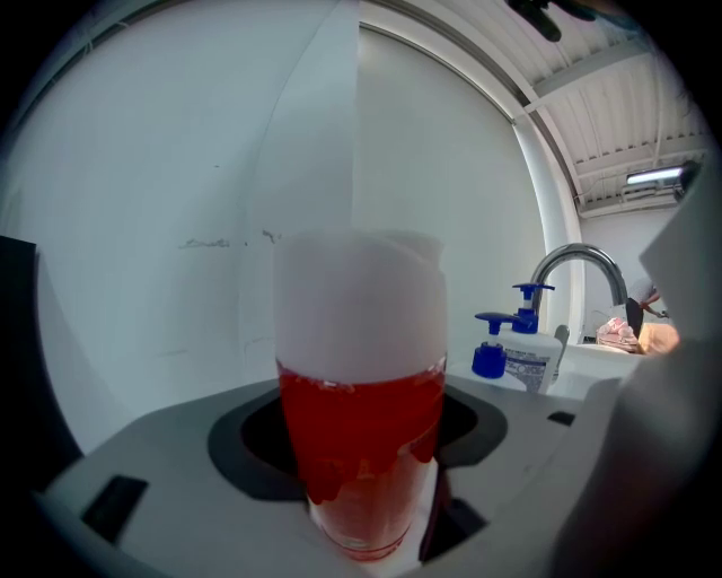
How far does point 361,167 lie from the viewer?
158 millimetres

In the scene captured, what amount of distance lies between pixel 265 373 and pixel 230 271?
0.288 feet

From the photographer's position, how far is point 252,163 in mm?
116

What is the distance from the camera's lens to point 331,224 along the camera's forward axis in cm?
14.4

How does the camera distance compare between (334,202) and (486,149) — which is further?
(486,149)

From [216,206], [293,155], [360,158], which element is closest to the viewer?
[216,206]

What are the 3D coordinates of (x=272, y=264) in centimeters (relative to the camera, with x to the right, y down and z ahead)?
(-7.1, -2.0, 12.5)

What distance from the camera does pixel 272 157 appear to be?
12.3 centimetres

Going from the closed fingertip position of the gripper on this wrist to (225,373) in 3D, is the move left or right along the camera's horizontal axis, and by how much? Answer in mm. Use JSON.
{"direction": "left", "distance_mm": 122}

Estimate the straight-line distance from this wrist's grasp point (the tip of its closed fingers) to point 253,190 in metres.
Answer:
0.171

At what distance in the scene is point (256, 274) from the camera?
0.122m

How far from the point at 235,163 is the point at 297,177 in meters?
0.061

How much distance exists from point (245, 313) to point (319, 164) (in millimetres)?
149

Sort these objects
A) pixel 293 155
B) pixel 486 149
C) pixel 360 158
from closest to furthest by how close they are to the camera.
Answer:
1. pixel 293 155
2. pixel 360 158
3. pixel 486 149

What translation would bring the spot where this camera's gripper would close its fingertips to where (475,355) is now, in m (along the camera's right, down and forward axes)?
(0.095, 0.006, 0.021)

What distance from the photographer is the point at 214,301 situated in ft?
0.361

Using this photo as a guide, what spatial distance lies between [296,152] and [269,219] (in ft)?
0.242

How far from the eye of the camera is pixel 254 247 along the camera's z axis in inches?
4.75

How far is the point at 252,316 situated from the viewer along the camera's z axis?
120 millimetres

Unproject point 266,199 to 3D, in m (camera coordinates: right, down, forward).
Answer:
(-0.080, -0.076, 0.123)

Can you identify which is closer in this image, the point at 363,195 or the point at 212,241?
the point at 212,241

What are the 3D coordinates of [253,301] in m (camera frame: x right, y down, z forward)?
(-0.085, 0.010, 0.121)

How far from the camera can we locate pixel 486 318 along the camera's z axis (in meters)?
0.123

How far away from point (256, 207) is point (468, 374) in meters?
0.236
